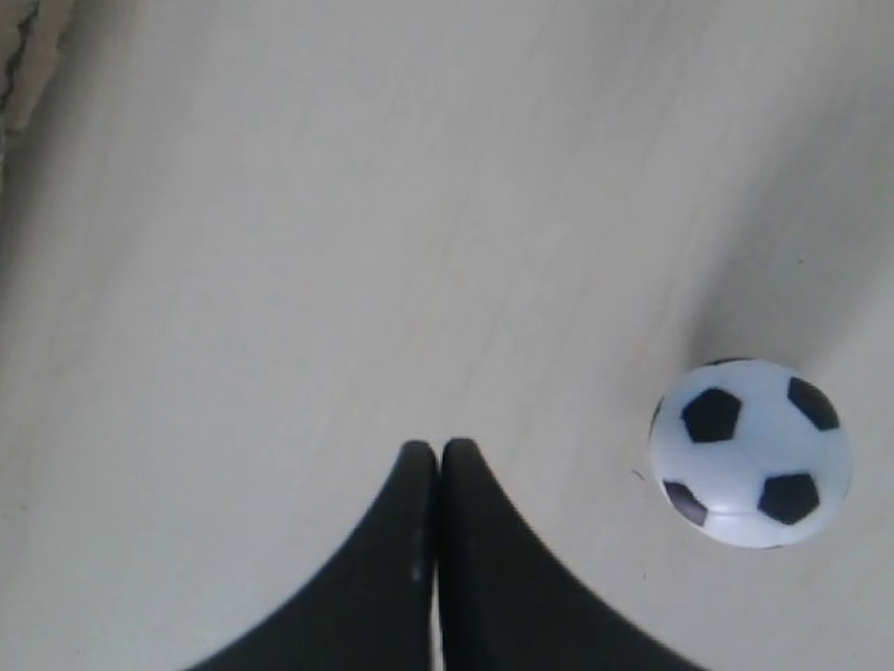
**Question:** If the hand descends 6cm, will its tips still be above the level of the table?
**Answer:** nope

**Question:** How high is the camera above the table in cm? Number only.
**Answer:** 14.7

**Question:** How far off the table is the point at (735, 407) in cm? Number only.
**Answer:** 3.1

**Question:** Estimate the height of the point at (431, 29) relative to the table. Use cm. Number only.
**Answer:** 0.0

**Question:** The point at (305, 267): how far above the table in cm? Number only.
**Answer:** 0.0

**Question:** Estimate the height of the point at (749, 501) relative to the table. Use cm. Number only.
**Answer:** 3.7

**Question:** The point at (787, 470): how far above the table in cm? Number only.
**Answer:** 3.8

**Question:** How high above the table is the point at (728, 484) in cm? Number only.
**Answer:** 3.6

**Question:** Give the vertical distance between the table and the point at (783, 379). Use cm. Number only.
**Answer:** 2.9

